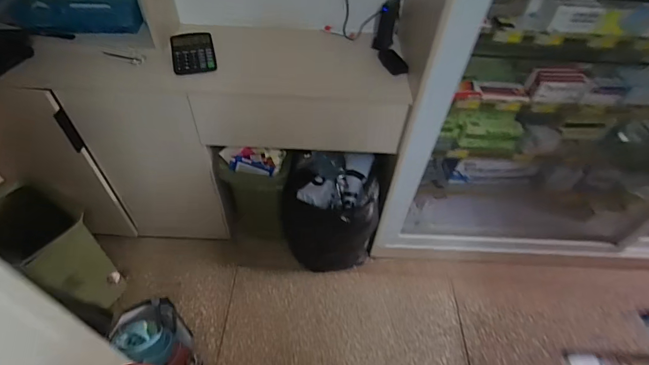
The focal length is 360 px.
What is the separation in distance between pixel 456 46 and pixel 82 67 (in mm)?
1206

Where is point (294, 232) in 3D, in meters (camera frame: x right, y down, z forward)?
(-0.126, 0.210, 1.521)

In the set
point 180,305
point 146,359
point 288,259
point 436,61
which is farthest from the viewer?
point 288,259

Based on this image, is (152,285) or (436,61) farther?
(152,285)

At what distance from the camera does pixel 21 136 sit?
1.35 metres

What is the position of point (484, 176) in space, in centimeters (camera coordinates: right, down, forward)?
(60.8, -2.4, 138.8)

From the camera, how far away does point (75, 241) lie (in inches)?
44.33

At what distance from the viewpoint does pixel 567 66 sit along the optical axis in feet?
3.35

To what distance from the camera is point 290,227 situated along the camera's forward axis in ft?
4.96

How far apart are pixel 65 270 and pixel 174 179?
1.784 feet

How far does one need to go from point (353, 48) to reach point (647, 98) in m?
0.86

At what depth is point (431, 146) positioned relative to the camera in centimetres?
108.4

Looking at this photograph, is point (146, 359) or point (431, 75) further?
point (146, 359)

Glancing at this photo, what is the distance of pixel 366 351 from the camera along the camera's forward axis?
1349 millimetres

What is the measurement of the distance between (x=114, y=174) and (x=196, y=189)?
33.1cm

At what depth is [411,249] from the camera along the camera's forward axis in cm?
161.2

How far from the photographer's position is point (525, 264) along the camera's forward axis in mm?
1650

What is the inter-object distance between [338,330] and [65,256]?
97.0 cm

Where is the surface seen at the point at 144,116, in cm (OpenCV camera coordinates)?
(-72.2, -26.6, 144.0)

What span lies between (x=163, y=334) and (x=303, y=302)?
52.6cm

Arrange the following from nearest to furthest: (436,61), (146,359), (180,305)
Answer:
(436,61), (146,359), (180,305)

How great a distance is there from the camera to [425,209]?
1573 millimetres
